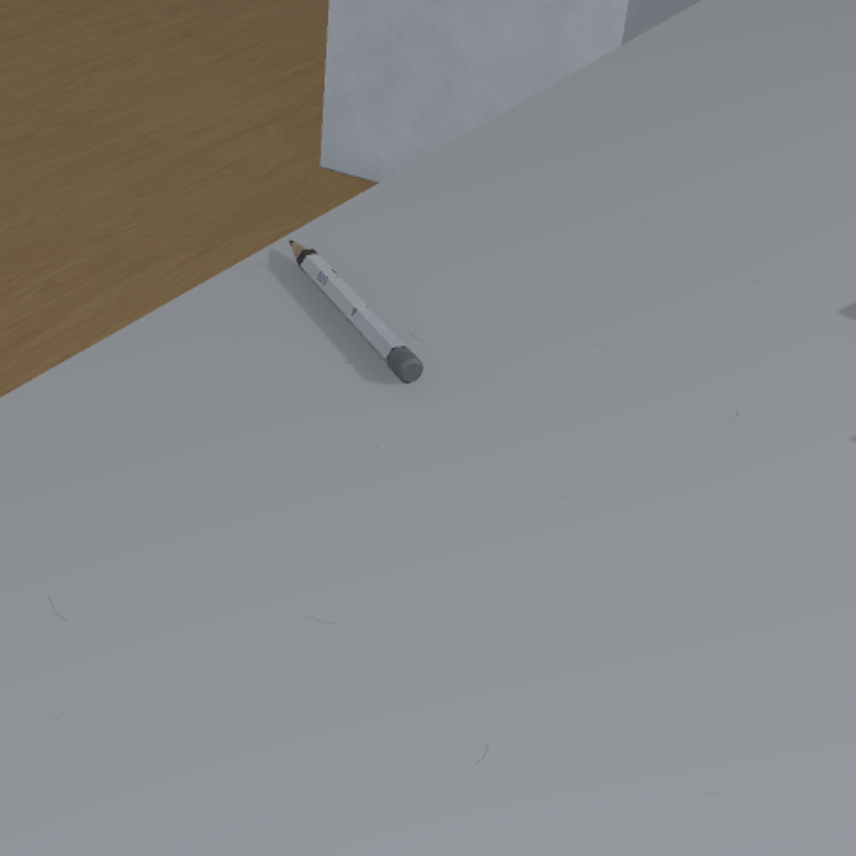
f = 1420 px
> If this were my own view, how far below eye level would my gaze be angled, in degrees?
31°.
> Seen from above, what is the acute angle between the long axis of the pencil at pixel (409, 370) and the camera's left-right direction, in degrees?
64°.
